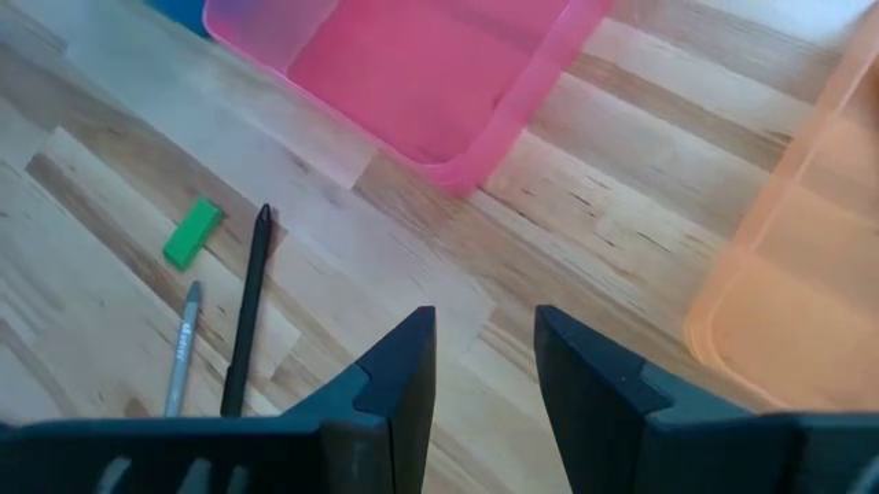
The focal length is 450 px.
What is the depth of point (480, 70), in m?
0.285
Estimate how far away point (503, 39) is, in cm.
28.6
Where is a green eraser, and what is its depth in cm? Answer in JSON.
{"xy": [190, 235], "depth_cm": 29.8}
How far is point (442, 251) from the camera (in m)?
0.265
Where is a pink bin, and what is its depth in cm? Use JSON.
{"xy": [434, 70], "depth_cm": 29.2}
